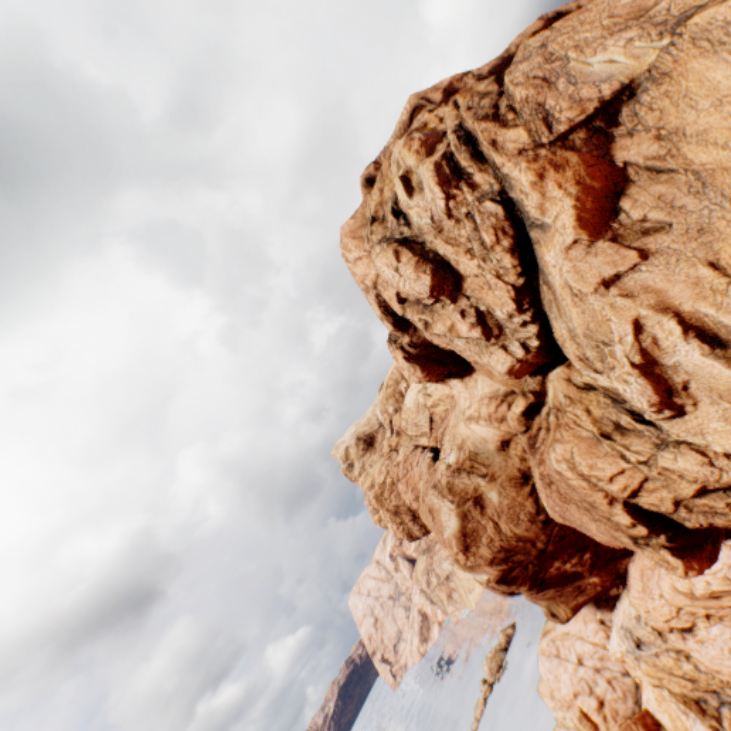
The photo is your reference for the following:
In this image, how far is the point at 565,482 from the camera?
1940 cm

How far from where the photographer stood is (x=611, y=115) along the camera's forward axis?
1598cm

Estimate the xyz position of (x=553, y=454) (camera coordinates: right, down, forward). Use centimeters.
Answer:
(789, 359, 1854)

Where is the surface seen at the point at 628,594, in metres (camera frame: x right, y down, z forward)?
(17.73, 15.11, 30.21)

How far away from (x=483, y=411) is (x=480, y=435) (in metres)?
1.67

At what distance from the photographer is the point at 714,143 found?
13496 millimetres

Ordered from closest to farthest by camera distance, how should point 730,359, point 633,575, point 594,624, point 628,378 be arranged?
point 730,359 < point 628,378 < point 633,575 < point 594,624

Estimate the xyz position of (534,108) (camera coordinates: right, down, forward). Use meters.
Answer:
(6.76, -10.08, 16.89)

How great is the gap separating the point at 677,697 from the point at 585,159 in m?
35.9

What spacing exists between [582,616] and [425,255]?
34563 mm

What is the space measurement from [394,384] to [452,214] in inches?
2392

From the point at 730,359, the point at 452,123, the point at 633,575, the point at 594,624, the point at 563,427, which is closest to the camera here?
the point at 730,359

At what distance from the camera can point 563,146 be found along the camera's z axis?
15828mm

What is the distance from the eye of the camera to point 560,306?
16282mm

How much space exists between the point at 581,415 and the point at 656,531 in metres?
5.27

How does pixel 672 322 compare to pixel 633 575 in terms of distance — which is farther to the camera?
pixel 633 575

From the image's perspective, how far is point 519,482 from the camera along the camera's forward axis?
26.8 meters

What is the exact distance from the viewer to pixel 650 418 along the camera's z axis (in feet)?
47.7

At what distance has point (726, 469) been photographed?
549 inches

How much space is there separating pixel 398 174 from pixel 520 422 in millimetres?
12885

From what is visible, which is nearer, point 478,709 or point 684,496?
point 684,496

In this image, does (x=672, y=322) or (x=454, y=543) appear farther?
(x=454, y=543)

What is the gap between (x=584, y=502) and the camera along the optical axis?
1951 centimetres
